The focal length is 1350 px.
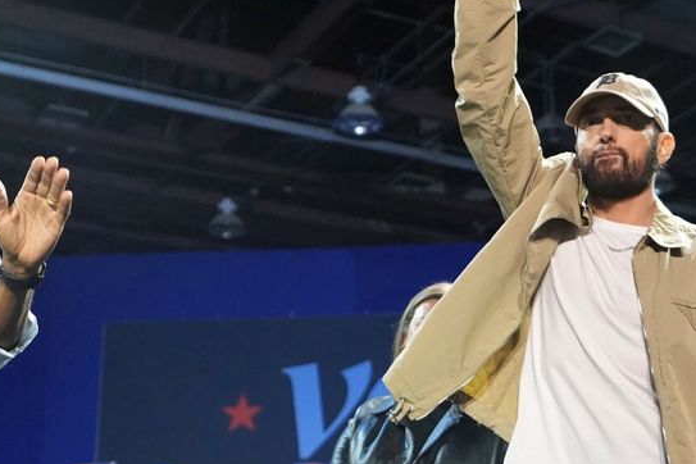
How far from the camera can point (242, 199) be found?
559 inches

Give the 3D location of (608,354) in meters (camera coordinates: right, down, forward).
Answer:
(0.44, 0.21, 2.25)

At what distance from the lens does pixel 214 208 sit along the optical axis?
47.3 feet

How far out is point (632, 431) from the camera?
2163 millimetres

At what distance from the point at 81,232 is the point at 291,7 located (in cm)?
503

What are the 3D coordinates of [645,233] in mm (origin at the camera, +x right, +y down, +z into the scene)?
(519, 2, 2328)

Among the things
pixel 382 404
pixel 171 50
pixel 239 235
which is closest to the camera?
pixel 382 404

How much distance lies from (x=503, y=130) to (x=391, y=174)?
11192 mm

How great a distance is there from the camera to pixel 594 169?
2.35 m

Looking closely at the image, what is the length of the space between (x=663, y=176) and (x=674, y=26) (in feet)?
5.50

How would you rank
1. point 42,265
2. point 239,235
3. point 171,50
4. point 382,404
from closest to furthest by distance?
point 42,265, point 382,404, point 171,50, point 239,235

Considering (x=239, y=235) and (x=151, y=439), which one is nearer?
(x=151, y=439)

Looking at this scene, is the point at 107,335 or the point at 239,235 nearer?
the point at 107,335

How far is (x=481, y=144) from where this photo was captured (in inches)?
96.4

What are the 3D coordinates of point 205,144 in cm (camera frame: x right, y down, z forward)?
(-133, -82, 1298)

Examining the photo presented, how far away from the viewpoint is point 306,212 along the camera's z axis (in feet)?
47.7

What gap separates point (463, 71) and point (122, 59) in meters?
9.53

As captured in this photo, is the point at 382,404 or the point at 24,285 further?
the point at 382,404

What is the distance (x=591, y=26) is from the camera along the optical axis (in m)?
10.7

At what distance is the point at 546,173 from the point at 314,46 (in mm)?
8835

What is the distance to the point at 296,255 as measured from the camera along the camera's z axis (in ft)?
39.2

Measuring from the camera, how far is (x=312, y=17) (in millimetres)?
10922

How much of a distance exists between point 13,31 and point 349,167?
3.64 meters
